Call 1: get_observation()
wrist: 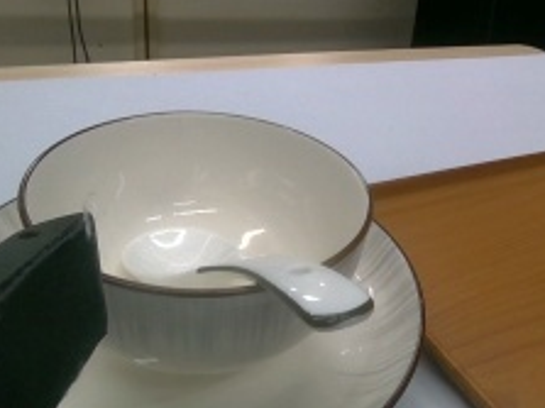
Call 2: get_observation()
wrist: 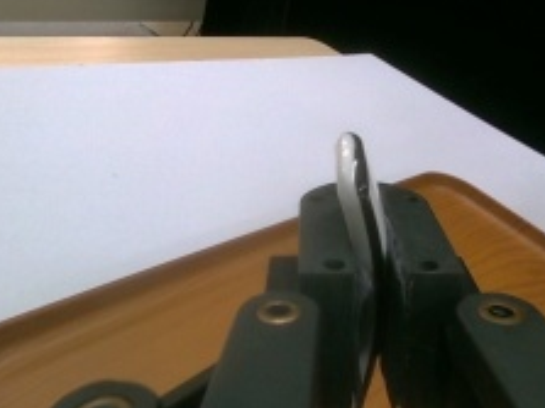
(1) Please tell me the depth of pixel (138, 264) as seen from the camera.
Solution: 10.5 in
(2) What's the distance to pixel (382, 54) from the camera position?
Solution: 51.2 in
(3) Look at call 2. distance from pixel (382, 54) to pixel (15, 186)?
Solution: 45.3 in
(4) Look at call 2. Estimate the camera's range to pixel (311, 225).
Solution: 3.6 in
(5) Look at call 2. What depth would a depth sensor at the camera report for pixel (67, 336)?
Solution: 8.7 in
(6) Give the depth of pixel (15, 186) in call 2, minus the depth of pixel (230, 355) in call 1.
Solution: 5.1 in
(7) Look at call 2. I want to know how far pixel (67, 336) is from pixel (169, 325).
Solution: 1.6 in
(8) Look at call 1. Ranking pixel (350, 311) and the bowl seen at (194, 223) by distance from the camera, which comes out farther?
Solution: the bowl seen at (194, 223)
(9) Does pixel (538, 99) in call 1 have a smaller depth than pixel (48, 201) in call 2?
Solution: no
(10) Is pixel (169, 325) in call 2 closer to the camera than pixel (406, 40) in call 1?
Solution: yes
